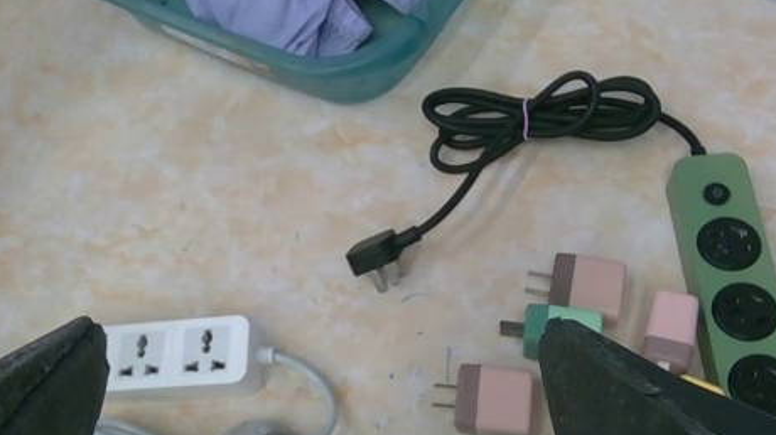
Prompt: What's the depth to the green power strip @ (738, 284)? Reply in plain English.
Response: Maybe 0.440 metres.

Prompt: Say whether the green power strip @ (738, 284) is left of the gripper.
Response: no

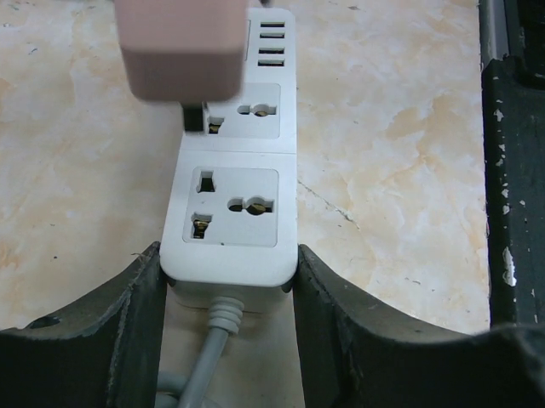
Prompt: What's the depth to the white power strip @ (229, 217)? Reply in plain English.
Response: Maybe 0.133 metres.

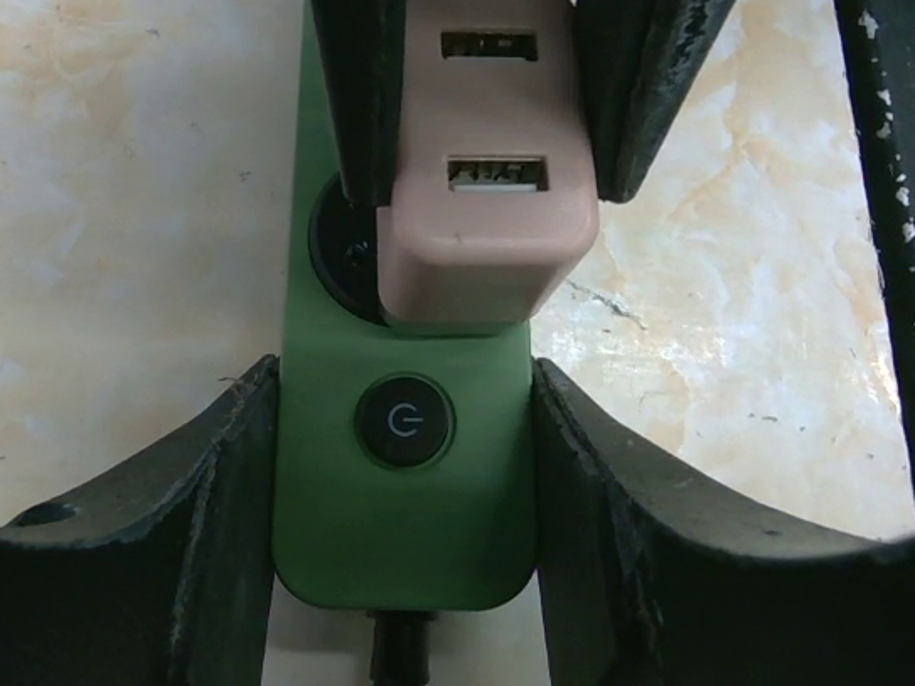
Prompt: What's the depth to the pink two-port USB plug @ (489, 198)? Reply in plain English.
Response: Maybe 0.087 metres.

